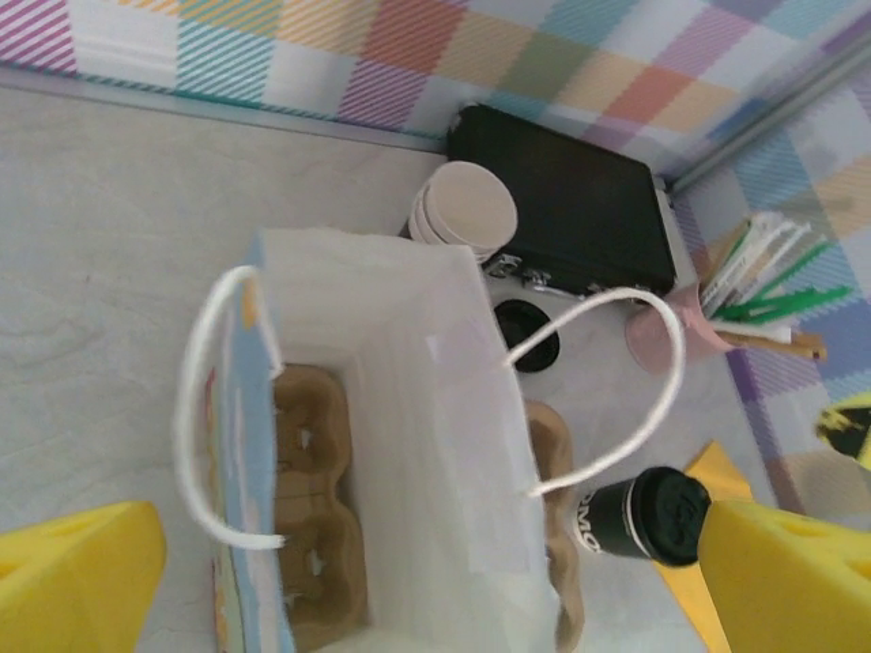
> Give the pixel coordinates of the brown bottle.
I can't answer that: there isn't a brown bottle in the photo.
